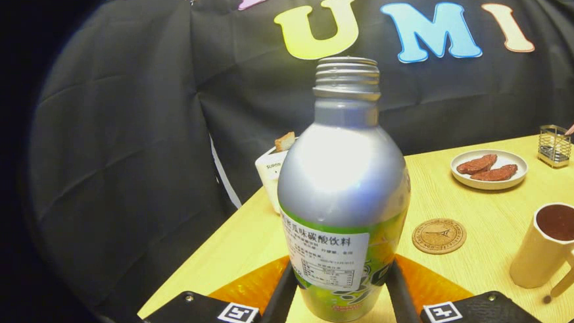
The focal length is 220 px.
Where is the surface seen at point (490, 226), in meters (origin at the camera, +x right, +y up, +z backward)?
(0.304, -0.116, -0.206)

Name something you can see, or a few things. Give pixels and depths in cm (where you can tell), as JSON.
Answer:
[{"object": "cup", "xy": [548, 245]}, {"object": "white plate", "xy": [488, 170], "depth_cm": 32.8}, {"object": "pale carton", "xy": [269, 172], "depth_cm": 44.2}, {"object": "small wire holder", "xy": [554, 146]}, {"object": "round coaster", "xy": [439, 236], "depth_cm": 24.4}, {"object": "bottle", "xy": [343, 203], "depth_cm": 7.3}]

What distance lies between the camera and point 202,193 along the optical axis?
2.710 ft

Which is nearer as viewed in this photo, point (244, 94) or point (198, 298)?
point (198, 298)

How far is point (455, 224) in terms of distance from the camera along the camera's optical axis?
0.813 feet

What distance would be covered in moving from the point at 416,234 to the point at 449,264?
84mm

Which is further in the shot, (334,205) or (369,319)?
(369,319)

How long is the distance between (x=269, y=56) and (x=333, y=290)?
82.0 cm

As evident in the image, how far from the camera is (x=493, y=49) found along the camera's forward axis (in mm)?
394

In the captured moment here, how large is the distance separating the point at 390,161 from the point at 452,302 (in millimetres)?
78

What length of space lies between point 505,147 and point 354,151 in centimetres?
71.3

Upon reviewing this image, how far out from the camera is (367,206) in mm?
72

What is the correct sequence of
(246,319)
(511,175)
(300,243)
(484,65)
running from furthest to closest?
1. (484,65)
2. (511,175)
3. (300,243)
4. (246,319)

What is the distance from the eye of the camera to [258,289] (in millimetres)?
97

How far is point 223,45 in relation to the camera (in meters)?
0.768

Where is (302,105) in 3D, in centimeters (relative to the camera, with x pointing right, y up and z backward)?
(4.6, 22.5, -73.6)

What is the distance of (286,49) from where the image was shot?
689mm

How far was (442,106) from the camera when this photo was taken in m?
0.563
